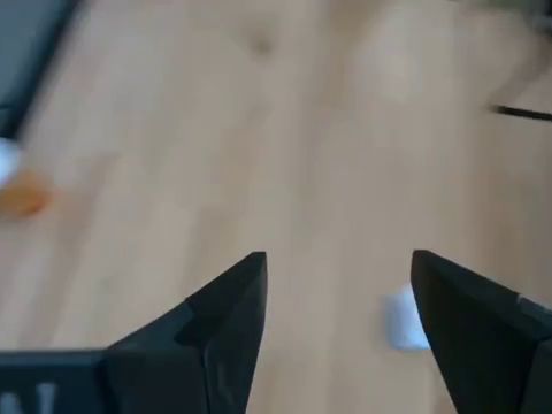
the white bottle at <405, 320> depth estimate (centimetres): 28.0
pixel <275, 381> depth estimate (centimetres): 31.8
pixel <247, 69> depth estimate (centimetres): 44.2
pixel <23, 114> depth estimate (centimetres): 41.6
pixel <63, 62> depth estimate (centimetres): 44.2
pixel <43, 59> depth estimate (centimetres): 44.2
